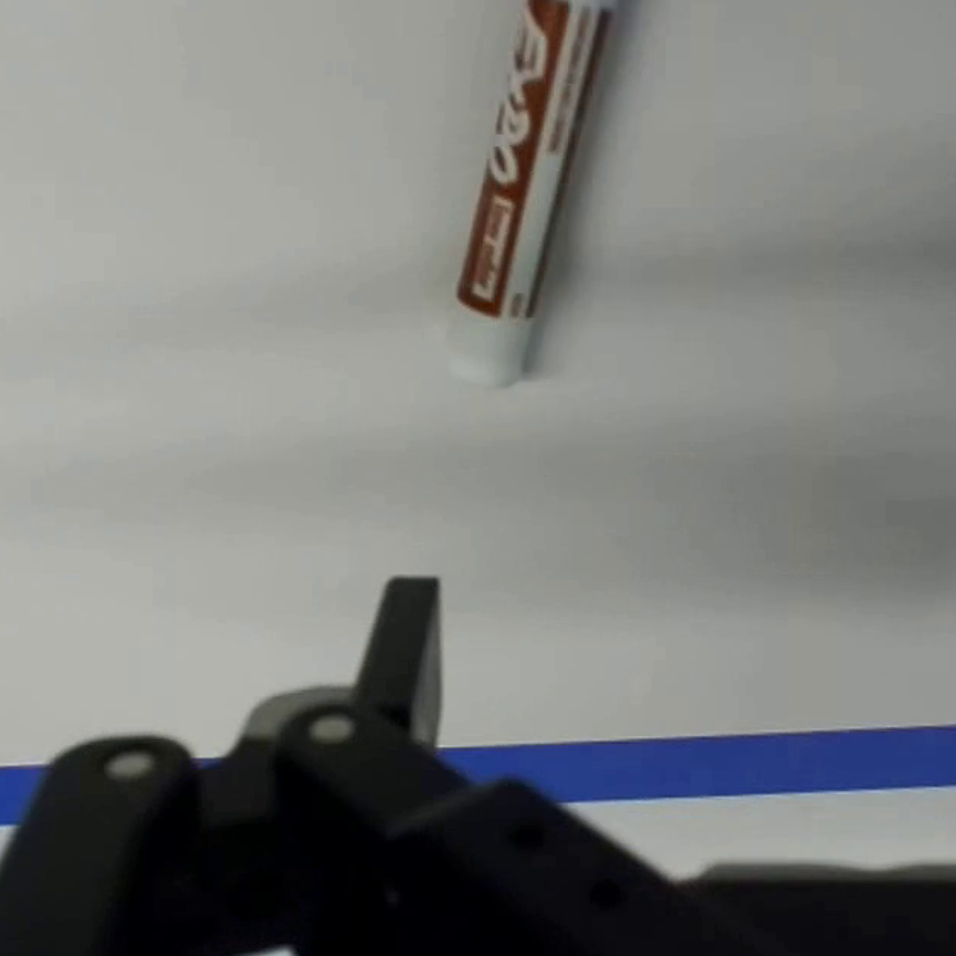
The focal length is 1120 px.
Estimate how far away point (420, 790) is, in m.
0.103
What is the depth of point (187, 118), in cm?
23.7
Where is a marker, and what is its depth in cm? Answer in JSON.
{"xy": [550, 109], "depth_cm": 22.2}
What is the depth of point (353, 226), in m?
0.248
